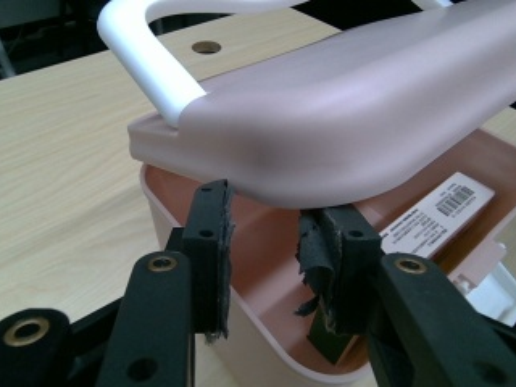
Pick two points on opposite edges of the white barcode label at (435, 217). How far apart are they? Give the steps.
Real size ≈ 2.9 cm
Opposite edges: (421, 201), (452, 236)
Apparent size = √((452 − 421)² + (236 − 201)²) = 47 px
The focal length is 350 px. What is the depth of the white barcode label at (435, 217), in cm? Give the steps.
Depth = focal length × real size ÷ apparent size = 350 × 2.9 ÷ 47 = 21.6 cm
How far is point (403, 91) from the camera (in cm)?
9.3
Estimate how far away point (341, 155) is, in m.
0.088
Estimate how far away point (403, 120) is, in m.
0.094
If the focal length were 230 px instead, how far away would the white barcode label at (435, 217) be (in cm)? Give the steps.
Depth = focal length × real size ÷ apparent size = 230 × 2.9 ÷ 47 = 14.2 cm
